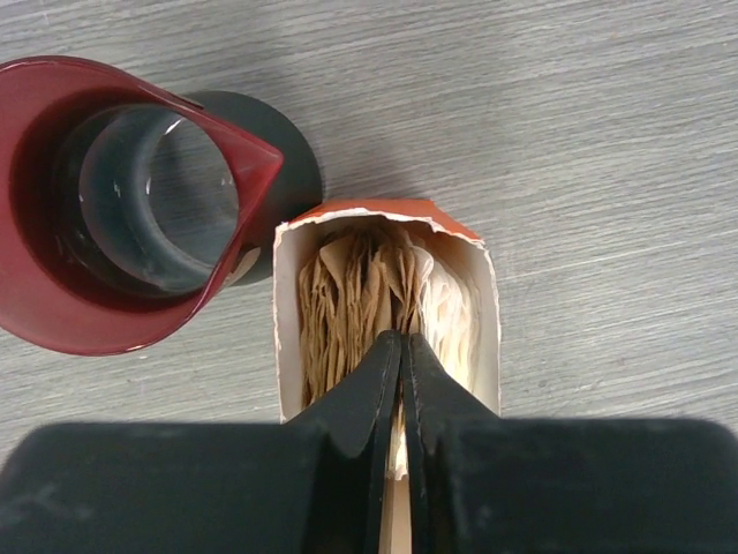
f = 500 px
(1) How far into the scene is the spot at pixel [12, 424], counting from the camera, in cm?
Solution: Maybe 28.1 cm.
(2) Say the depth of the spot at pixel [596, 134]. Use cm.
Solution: About 24.3 cm.
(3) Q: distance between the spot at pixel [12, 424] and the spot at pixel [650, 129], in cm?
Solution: Around 37.0 cm, point to point.
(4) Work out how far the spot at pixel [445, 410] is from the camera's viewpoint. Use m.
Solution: Estimated at 0.085 m.
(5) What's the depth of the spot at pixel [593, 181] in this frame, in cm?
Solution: Around 24.7 cm.
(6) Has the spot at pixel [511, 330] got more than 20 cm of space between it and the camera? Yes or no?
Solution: Yes
